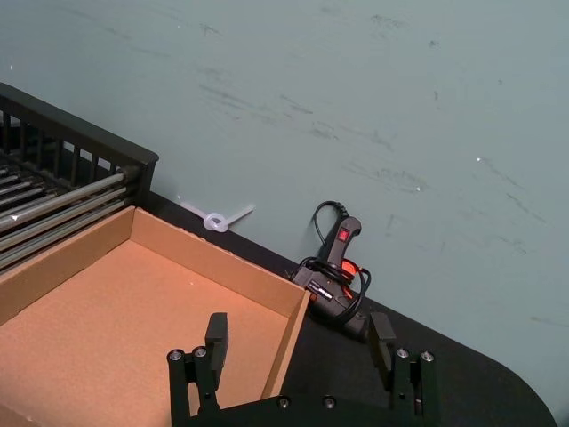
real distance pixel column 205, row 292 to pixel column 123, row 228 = 10.4cm
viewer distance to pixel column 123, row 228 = 34.7cm
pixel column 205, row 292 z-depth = 34.3cm
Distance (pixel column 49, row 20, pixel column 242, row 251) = 37.8cm
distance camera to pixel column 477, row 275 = 38.2cm
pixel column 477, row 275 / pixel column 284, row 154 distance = 25.3cm
